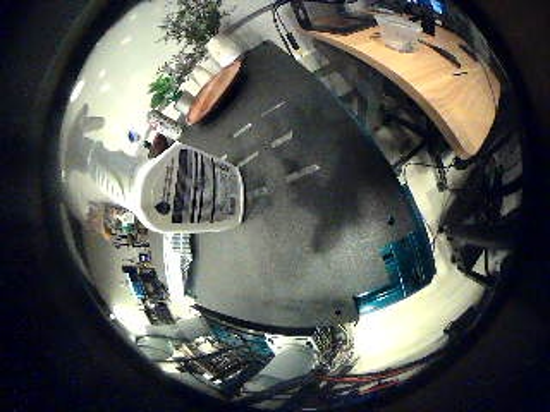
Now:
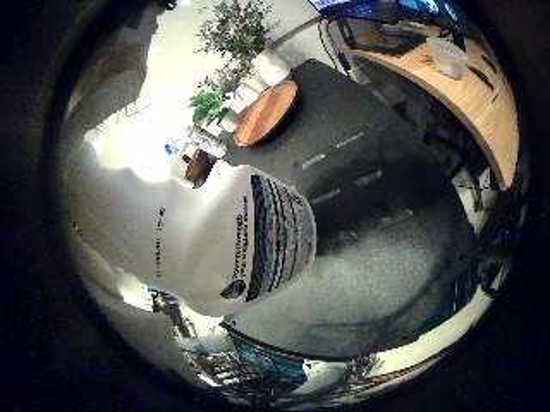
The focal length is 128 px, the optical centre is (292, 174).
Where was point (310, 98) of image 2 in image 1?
[252, 76]
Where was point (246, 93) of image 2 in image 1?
[200, 75]
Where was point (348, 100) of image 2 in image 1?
[281, 75]
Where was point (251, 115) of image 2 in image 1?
[202, 96]
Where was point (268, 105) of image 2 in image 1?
[216, 85]
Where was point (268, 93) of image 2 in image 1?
[219, 74]
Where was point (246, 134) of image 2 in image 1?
[195, 113]
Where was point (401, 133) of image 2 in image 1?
[319, 98]
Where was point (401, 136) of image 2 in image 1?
[318, 101]
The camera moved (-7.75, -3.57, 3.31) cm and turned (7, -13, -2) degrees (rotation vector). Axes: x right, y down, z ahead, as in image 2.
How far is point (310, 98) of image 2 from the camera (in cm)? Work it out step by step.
In image 1: (252, 76)
Lens distortion: too large to triangulate
Depth ≈ 32.0 cm
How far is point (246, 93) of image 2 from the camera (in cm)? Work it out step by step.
In image 1: (200, 75)
Lens distortion: too large to triangulate
Depth ≈ 42.5 cm
